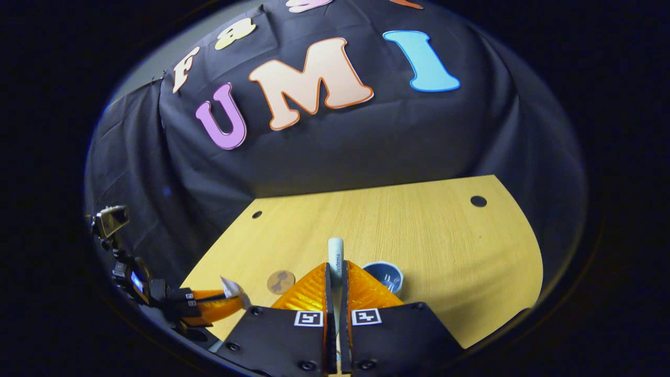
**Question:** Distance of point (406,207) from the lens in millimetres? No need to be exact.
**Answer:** It's about 461 mm away.

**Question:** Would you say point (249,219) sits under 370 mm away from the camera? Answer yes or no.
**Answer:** no

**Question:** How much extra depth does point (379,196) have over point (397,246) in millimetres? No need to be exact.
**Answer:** 193 mm farther.

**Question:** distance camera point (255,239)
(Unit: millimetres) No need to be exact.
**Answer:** 533 mm or so.

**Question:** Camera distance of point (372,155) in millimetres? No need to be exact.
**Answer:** I'd estimate 532 mm.

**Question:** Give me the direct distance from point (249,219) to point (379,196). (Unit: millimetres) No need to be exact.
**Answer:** I'd say 549 mm.

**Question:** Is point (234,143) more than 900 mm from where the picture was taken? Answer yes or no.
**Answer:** no

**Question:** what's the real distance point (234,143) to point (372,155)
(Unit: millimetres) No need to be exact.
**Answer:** Looks like 528 mm.

